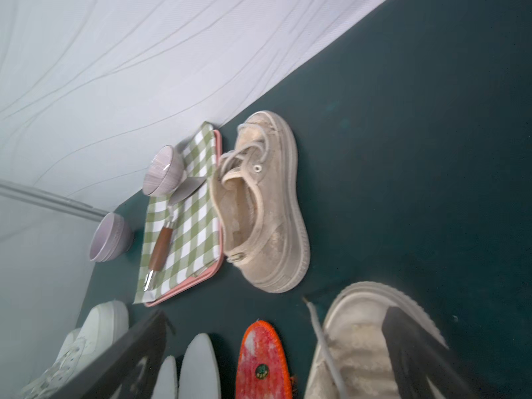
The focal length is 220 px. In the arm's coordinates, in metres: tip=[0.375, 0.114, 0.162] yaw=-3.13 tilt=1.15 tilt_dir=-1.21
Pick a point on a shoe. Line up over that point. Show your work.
Shoe: pixel (253, 182)
Spot straight below the gripper: (354, 334)
Error right in the picture ≈ -0.066 m
Error up in the picture ≈ 0.132 m
Picture right, in the arm's axes = (cos(yaw), sin(yaw)) = (cos(-3.13), sin(-3.13)) = (-1.000, -0.012)
Picture up, in the arm's axes = (-sin(yaw), cos(yaw)) = (0.012, -1.000)
Move = error right × picture right + error up × picture up = -0.066 × (-1.000, -0.012) + 0.132 × (0.012, -1.000) = (0.068, -0.131) m
Target = tip + move = (0.375, 0.114) + (0.068, -0.131) = (0.443, -0.017) m
Length of the move = √(0.068² + (-0.131)²) = 0.148 m
Already lined up (within 0.02 m)? 0.148 ≥ 0.02, so no
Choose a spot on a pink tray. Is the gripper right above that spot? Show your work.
Pink tray: pixel (191, 281)
Spot straight below the gripper: (354, 334)
Error right in the picture ≈ -0.251 m
Error up in the picture ≈ 0.073 m
Picture right, in the arm's axes = (cos(yaw), sin(yaw)) = (cos(-3.13), sin(-3.13)) = (-1.000, -0.012)
Picture up, in the arm's axes = (-sin(yaw), cos(yaw)) = (0.012, -1.000)
Move = error right × picture right + error up × picture up = -0.251 × (-1.000, -0.012) + 0.073 × (0.012, -1.000) = (0.252, -0.070) m
Target = tip + move = (0.375, 0.114) + (0.252, -0.070) = (0.627, 0.044) m
Length of the move = √(0.252² + (-0.070)²) = 0.262 m
Lined up (within 0.02 m)? 0.262 ≥ 0.02, so no
